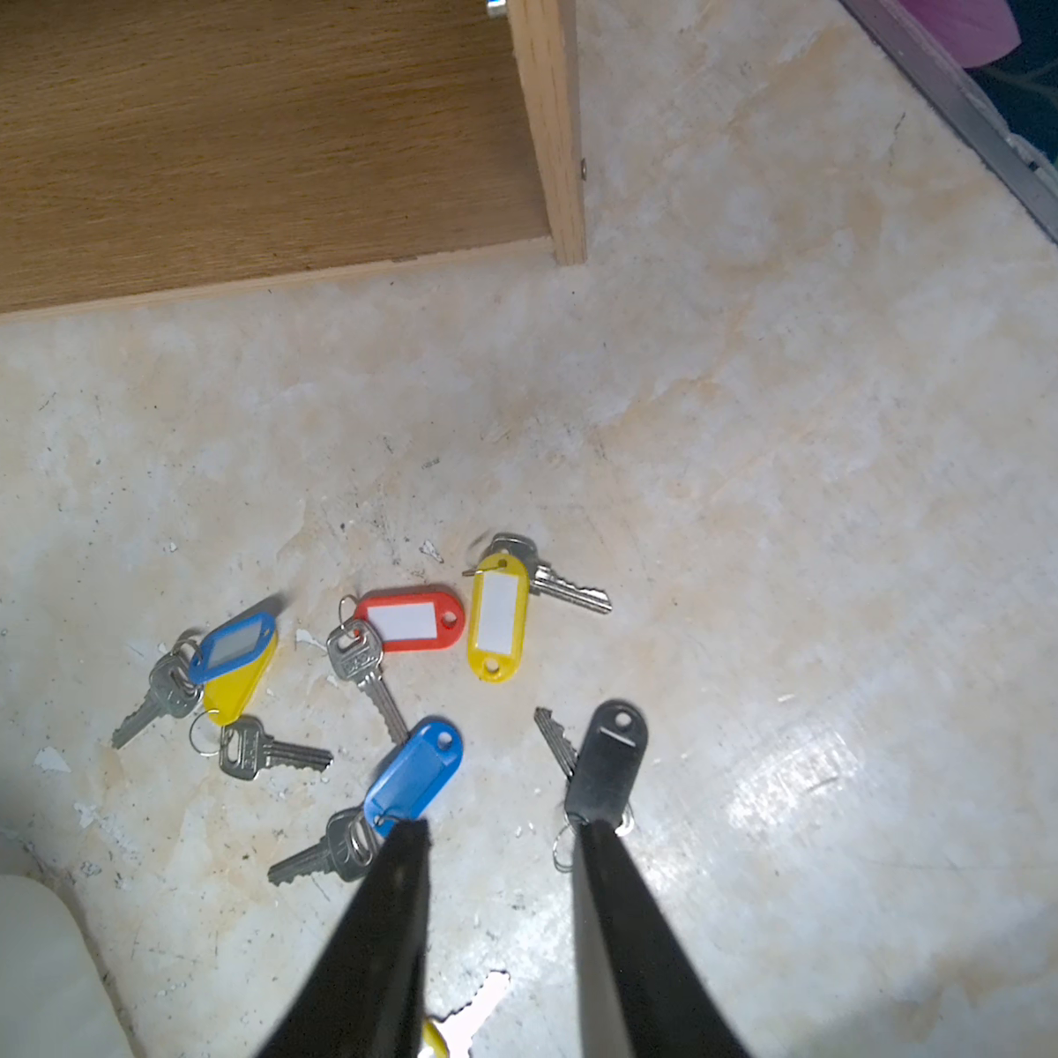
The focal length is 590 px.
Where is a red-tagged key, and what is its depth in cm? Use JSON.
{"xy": [413, 614], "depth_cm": 24.8}
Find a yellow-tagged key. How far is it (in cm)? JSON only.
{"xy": [501, 575], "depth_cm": 24.0}
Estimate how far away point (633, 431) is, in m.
0.237
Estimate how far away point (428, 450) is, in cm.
25.2
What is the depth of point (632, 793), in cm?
23.0
